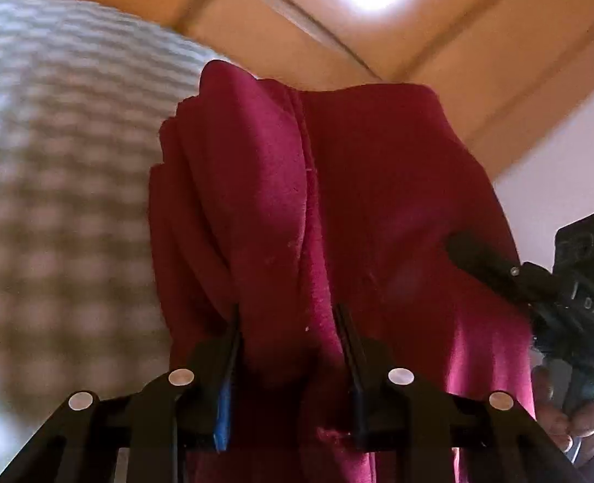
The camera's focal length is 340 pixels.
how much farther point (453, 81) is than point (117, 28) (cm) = 32.3
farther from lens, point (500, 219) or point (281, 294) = point (500, 219)
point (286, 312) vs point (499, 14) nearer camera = point (286, 312)
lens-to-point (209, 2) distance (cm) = 33.0
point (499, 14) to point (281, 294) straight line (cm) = 67.8
